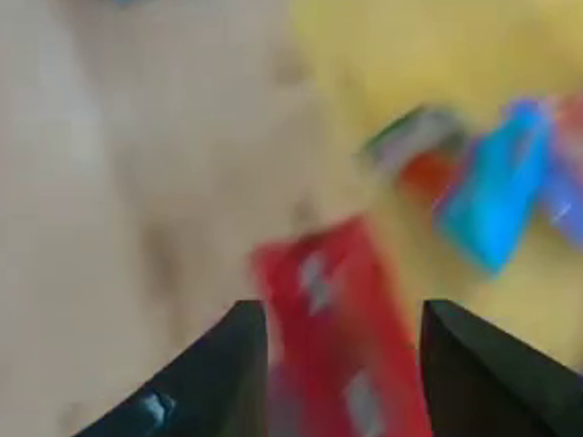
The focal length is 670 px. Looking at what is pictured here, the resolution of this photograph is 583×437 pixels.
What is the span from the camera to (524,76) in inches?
12.28

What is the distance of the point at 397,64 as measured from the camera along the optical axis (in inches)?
12.64

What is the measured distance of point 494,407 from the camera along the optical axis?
8.1 cm

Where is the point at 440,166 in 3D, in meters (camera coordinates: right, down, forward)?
(0.062, -0.022, 0.279)

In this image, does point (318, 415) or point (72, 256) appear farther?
point (72, 256)

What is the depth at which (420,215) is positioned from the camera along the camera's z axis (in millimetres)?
290

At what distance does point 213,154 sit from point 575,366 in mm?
180

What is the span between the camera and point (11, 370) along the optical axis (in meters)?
0.28

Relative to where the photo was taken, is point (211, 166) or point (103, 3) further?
point (103, 3)

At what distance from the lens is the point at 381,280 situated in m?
0.27

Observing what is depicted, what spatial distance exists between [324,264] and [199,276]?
54mm

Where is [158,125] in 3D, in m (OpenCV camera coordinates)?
(-0.063, -0.044, 0.319)

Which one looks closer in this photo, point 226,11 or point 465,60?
point 465,60

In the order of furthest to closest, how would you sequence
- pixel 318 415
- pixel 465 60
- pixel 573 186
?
pixel 465 60 > pixel 573 186 > pixel 318 415

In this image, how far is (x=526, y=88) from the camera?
31.0 centimetres

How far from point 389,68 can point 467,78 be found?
0.04m

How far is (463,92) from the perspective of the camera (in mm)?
312

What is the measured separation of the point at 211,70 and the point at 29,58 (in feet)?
0.31

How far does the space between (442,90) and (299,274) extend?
0.372ft

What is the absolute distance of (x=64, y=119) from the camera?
1.067 feet

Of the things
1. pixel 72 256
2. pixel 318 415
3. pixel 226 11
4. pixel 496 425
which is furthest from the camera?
pixel 226 11

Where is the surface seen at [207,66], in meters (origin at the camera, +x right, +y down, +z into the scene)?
(-0.041, -0.075, 0.330)

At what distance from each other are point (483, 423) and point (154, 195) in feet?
0.79
